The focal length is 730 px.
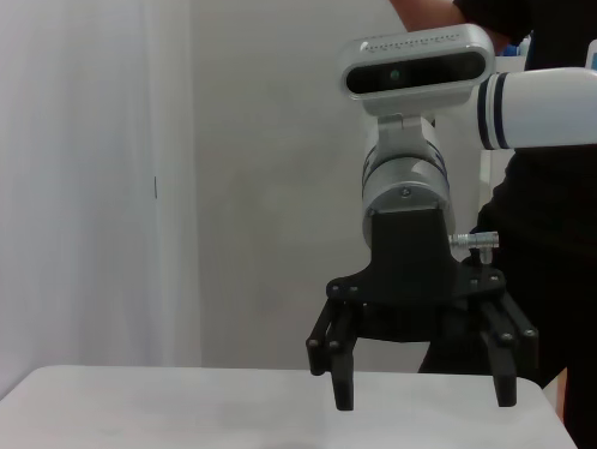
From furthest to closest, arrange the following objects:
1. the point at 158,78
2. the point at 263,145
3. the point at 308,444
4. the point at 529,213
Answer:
the point at 263,145
the point at 158,78
the point at 529,213
the point at 308,444

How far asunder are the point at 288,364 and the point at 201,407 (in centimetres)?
117.3

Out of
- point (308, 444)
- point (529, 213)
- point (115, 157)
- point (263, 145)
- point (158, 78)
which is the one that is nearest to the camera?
point (308, 444)

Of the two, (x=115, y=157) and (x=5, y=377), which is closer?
(x=5, y=377)

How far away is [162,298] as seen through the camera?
4.854 feet

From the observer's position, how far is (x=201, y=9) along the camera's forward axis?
68.76 inches

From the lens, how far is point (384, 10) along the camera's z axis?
5.594 feet

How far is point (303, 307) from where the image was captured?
74.33 inches

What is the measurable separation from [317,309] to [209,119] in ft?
1.82

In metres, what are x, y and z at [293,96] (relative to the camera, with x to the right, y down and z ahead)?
(-0.013, -0.310, 1.769)

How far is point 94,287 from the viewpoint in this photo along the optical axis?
1066mm

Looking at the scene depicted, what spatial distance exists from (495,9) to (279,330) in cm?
110.4

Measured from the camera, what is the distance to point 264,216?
1844 millimetres

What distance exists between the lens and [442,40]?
1.441 ft

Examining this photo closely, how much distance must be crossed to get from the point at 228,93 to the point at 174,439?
1.20 m

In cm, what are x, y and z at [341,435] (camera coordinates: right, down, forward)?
(4.1, 20.5, 71.9)

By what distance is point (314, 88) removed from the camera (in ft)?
5.77

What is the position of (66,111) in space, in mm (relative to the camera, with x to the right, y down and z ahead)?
(-305, -149, 951)

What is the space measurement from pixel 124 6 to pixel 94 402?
0.69 meters

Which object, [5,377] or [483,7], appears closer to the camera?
[5,377]

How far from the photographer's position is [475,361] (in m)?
1.04

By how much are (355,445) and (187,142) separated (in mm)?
1121

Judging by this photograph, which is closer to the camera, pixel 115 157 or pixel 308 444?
pixel 308 444
